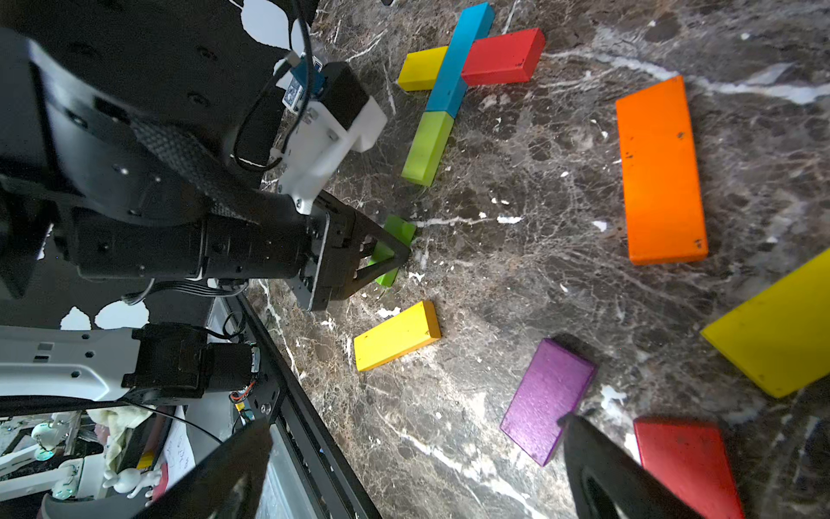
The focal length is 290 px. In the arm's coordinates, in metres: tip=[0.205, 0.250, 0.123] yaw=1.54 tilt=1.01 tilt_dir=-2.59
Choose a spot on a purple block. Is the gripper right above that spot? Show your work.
Purple block: pixel (548, 399)
Going straight down, the gripper lands at: (528, 407)
Error right in the picture ≈ 0.012 m
Error up in the picture ≈ 0.004 m
Picture right, in the arm's axes = (cos(yaw), sin(yaw)) = (cos(1.54), sin(1.54)) = (0.031, 1.000)
Picture up, in the arm's axes = (-sin(yaw), cos(yaw)) = (-1.000, 0.031)
Move = error right × picture right + error up × picture up = 0.012 × (0.031, 1.000) + 0.004 × (-1.000, 0.031) = (-0.004, 0.012) m
Goal = tip + move = (0.205, 0.250) + (-0.004, 0.012) = (0.201, 0.262) m
Distance to move = √((-0.004)² + 0.012²) = 0.013 m
Lined up (within 0.02 m)? 0.013 < 0.02, so yes
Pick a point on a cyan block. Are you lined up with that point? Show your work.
Cyan block: pixel (458, 57)
Going straight down, the gripper lands at: (528, 407)
Error right in the picture ≈ -0.025 m
Error up in the picture ≈ 0.265 m
Picture right, in the arm's axes = (cos(yaw), sin(yaw)) = (cos(1.54), sin(1.54)) = (0.031, 1.000)
Picture up, in the arm's axes = (-sin(yaw), cos(yaw)) = (-1.000, 0.031)
Move = error right × picture right + error up × picture up = -0.025 × (0.031, 1.000) + 0.265 × (-1.000, 0.031) = (-0.266, -0.017) m
Goal = tip + move = (0.205, 0.250) + (-0.266, -0.017) = (-0.061, 0.233) m
Distance to move = √((-0.266)² + (-0.017)²) = 0.267 m
Lined up (within 0.02 m)? 0.267 ≥ 0.02, so no
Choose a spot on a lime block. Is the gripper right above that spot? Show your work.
Lime block: pixel (426, 148)
Going straight down, the gripper lands at: (528, 407)
Error right in the picture ≈ -0.065 m
Error up in the picture ≈ 0.196 m
Picture right, in the arm's axes = (cos(yaw), sin(yaw)) = (cos(1.54), sin(1.54)) = (0.031, 1.000)
Picture up, in the arm's axes = (-sin(yaw), cos(yaw)) = (-1.000, 0.031)
Move = error right × picture right + error up × picture up = -0.065 × (0.031, 1.000) + 0.196 × (-1.000, 0.031) = (-0.198, -0.059) m
Goal = tip + move = (0.205, 0.250) + (-0.198, -0.059) = (0.007, 0.191) m
Distance to move = √((-0.198)² + (-0.059)²) = 0.207 m
Lined up (within 0.02 m)? 0.207 ≥ 0.02, so no
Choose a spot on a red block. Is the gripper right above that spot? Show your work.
Red block: pixel (502, 56)
Going straight down, the gripper lands at: (528, 407)
Error right in the picture ≈ 0.013 m, ignoring height (the point only appears left of the landing spot because of the viewpoint)
Error up in the picture ≈ 0.235 m
Picture right, in the arm's axes = (cos(yaw), sin(yaw)) = (cos(1.54), sin(1.54)) = (0.031, 1.000)
Picture up, in the arm's axes = (-sin(yaw), cos(yaw)) = (-1.000, 0.031)
Move = error right × picture right + error up × picture up = 0.013 × (0.031, 1.000) + 0.235 × (-1.000, 0.031) = (-0.235, 0.020) m
Goal = tip + move = (0.205, 0.250) + (-0.235, 0.020) = (-0.030, 0.270) m
Distance to move = √((-0.235)² + 0.020²) = 0.236 m
Lined up (within 0.02 m)? 0.236 ≥ 0.02, so no
